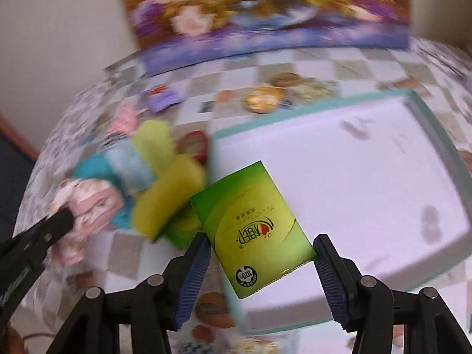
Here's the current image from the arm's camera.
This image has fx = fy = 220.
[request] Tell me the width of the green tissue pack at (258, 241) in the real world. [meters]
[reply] 0.043 m
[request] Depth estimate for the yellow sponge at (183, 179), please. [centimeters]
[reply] 20.5 cm
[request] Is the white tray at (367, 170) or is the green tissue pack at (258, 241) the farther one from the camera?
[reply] the white tray
